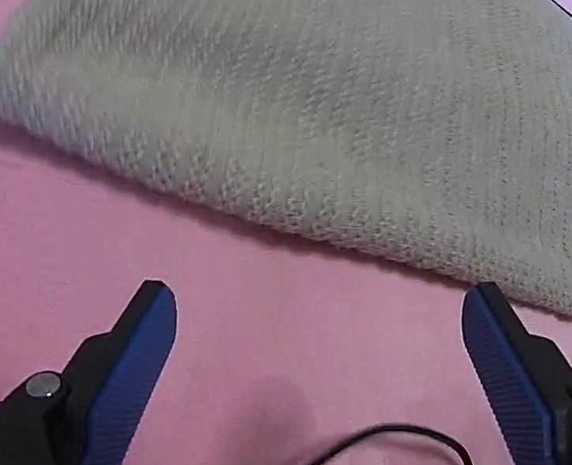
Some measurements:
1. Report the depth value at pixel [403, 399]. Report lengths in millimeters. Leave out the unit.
233
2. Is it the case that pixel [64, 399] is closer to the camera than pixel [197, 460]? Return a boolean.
true
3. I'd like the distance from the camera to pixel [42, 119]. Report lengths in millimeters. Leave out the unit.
193
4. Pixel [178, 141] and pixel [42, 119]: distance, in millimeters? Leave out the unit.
66
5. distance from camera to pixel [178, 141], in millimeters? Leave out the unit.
220
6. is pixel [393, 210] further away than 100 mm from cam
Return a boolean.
true
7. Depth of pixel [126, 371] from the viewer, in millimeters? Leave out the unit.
88
